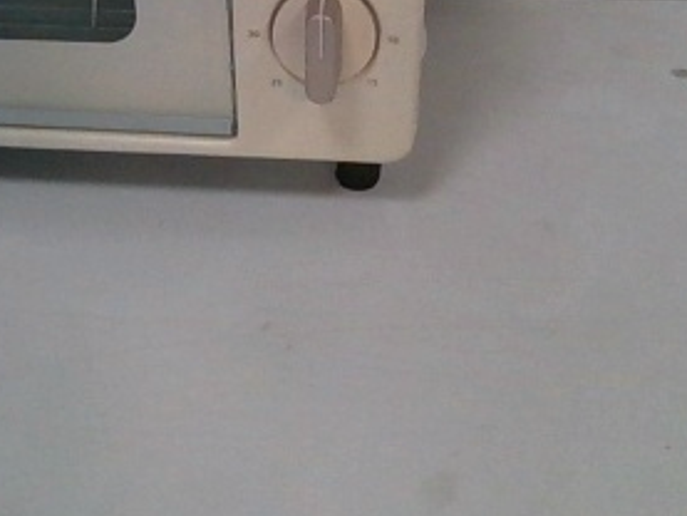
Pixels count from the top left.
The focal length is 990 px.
Let me check the distance from point (318, 152) to point (517, 157). Give it in m.
0.109 m
Let me check the distance from point (78, 430) to point (559, 177). Give it in m.
0.223 m
Let me check the distance from the oven at (182, 68) to point (167, 296). Give it in m.
0.079 m
Let me check the distance from point (13, 226) to point (132, 78). Give it in m.
0.077 m
